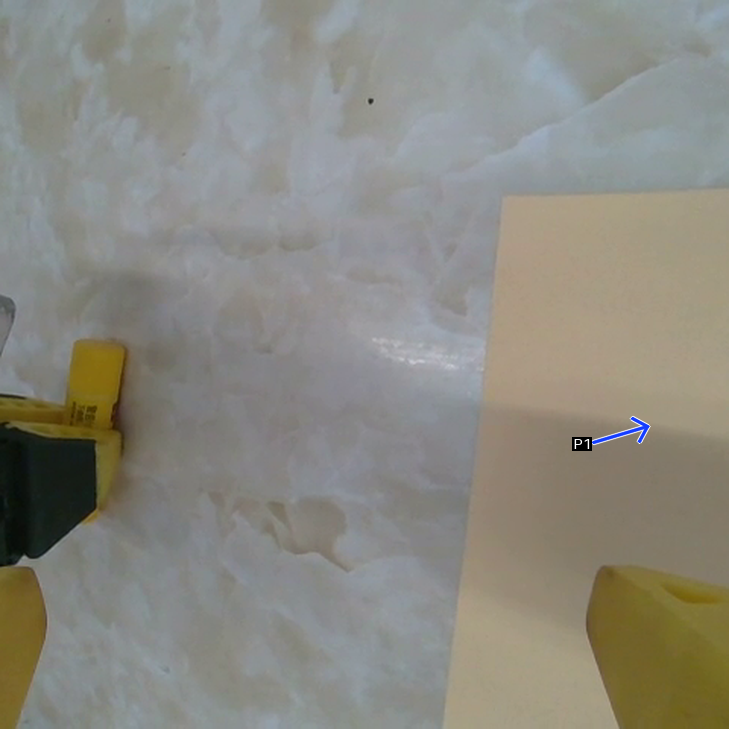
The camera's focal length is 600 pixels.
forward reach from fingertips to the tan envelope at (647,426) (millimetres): 80
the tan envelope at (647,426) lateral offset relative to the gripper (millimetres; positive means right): +98
